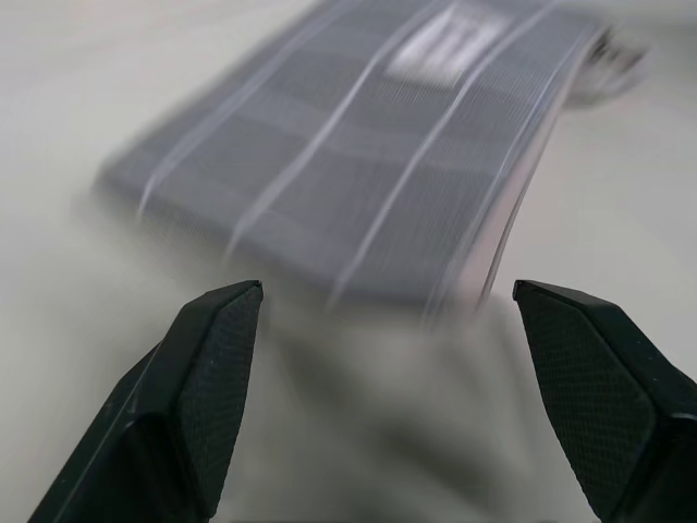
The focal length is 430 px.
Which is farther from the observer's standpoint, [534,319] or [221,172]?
[221,172]

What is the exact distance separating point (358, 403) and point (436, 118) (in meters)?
0.101

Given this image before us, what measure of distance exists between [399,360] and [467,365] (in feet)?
0.054

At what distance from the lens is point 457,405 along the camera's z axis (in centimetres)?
9.9

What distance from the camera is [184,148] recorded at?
14.9 centimetres

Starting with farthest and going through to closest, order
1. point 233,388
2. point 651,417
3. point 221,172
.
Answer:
1. point 221,172
2. point 233,388
3. point 651,417

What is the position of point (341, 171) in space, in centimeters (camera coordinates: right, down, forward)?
(-0.2, -2.9, 13.5)

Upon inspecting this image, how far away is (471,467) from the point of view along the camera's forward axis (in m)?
0.092

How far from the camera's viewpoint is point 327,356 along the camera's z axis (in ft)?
0.343

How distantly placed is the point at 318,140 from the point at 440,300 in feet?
0.250

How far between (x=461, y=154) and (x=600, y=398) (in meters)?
0.086

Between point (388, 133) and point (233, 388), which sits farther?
point (388, 133)

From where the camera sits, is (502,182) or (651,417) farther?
(502,182)

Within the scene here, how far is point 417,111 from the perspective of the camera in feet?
0.504

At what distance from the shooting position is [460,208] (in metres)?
0.116

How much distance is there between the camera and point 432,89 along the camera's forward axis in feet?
0.536

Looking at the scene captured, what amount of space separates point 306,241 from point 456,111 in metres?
0.078

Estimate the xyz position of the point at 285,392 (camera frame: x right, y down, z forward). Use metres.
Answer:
(-0.014, 0.030, 0.099)

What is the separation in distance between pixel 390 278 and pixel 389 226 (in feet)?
0.054

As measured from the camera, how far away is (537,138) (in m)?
0.144

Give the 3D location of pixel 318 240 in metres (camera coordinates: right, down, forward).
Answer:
(-0.008, -0.006, 0.116)

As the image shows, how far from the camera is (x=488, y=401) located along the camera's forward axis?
3.92 inches

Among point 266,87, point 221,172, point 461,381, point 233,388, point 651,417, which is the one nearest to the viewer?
point 651,417
